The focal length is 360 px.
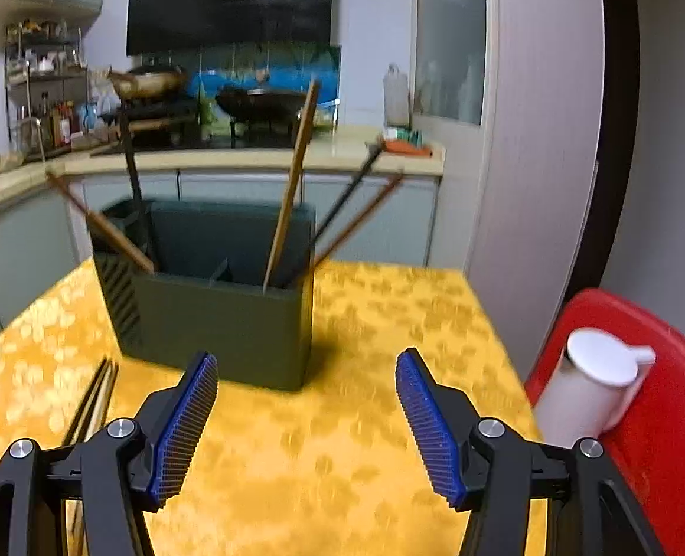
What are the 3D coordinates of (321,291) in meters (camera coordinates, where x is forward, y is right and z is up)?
(0.508, -0.029, -0.019)

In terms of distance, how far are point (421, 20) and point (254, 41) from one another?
65.4cm

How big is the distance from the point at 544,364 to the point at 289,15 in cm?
136.9

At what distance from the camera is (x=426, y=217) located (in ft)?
3.378

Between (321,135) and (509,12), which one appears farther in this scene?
(321,135)

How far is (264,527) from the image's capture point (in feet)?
0.684

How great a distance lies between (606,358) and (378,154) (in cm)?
45.1

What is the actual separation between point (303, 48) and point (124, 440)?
1.532 meters

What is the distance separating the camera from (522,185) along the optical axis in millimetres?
711

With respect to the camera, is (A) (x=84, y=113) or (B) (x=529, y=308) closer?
(B) (x=529, y=308)

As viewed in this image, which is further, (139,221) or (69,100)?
(69,100)

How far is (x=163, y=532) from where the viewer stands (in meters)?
0.188

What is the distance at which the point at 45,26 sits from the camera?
801mm

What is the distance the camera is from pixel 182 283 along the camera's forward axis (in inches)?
11.18

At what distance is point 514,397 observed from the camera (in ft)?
1.113

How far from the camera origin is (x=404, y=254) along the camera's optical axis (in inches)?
42.61

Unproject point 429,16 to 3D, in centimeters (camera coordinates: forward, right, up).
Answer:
(101.9, 33.5, 91.5)

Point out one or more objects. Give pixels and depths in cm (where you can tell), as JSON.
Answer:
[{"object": "red stool", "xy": [677, 436]}, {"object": "loose chopsticks", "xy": [88, 404], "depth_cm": 27.4}, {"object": "white lidded jug", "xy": [588, 389], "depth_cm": 40.8}]
